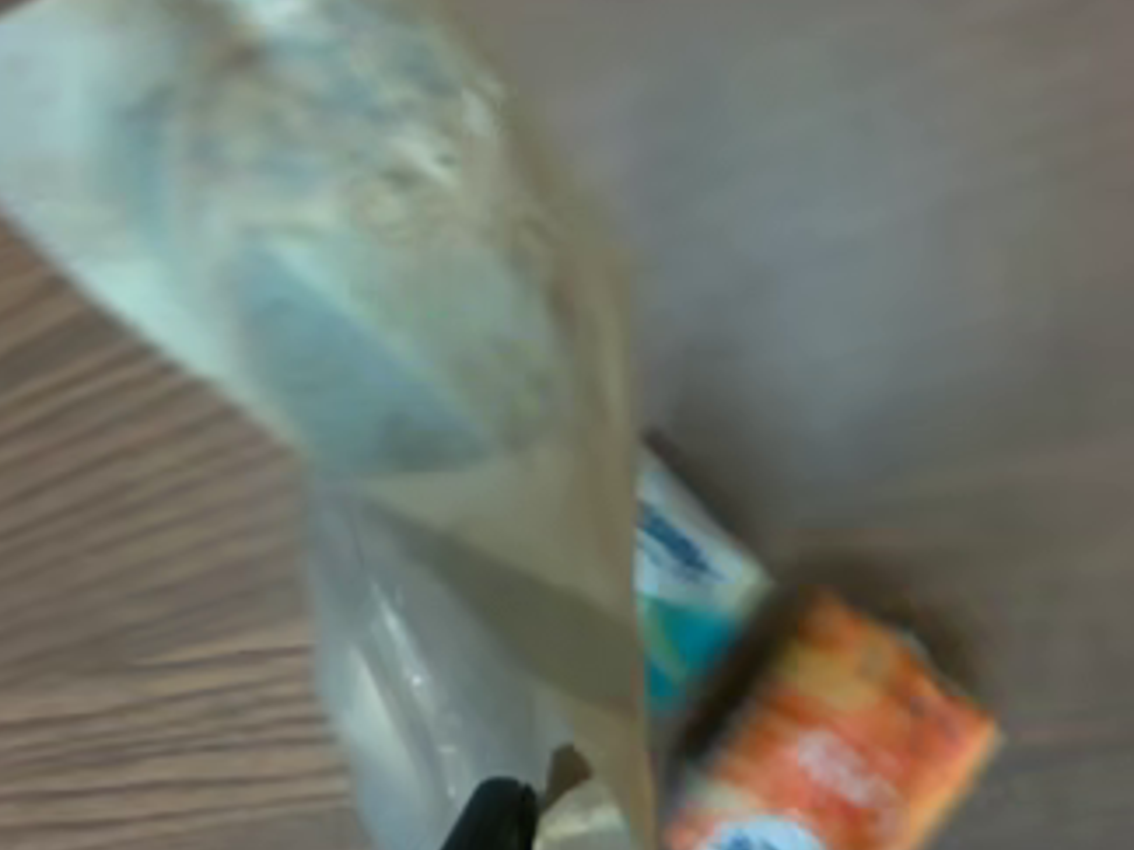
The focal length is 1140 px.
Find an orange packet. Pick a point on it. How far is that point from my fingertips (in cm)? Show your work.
Where the fingertips would meet: pixel (561, 842), depth ≈ 9.5 cm
Orange packet: pixel (841, 767), depth ≈ 25.9 cm
Forward = object depth − fingertip depth = 25.9 − 9.5 = 16.4 cm
Right of the fingertips ≈ 6.4 cm
Down from the fingertips ≈ 4.4 cm
Distance = √(forward² + right² + down²) = √(16.4² + 6.4² + 4.4²) = 18.1 cm
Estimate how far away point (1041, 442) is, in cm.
28.0
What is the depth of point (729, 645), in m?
0.298
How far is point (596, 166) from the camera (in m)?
0.304
